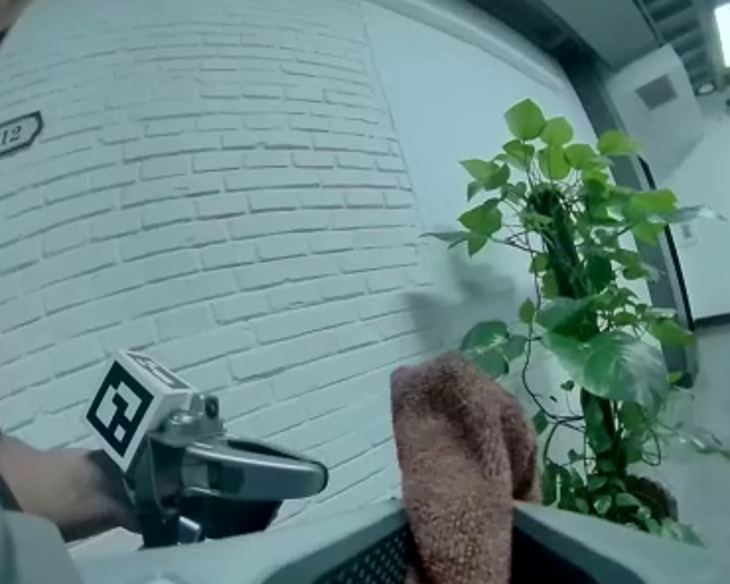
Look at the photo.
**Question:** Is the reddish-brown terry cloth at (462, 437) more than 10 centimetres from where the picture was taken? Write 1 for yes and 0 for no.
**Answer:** 0

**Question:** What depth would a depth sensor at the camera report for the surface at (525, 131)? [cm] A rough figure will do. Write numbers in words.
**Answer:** sixty-nine centimetres

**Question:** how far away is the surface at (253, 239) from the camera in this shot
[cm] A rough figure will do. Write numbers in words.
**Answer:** seventy-four centimetres

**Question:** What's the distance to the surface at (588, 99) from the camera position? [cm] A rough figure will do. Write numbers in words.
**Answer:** two hundred eleven centimetres

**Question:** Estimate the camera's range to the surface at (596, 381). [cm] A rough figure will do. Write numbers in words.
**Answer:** thirty-one centimetres

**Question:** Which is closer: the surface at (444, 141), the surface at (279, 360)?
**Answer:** the surface at (279, 360)

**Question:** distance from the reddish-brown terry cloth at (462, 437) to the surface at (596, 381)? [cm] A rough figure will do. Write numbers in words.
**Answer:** thirty-seven centimetres

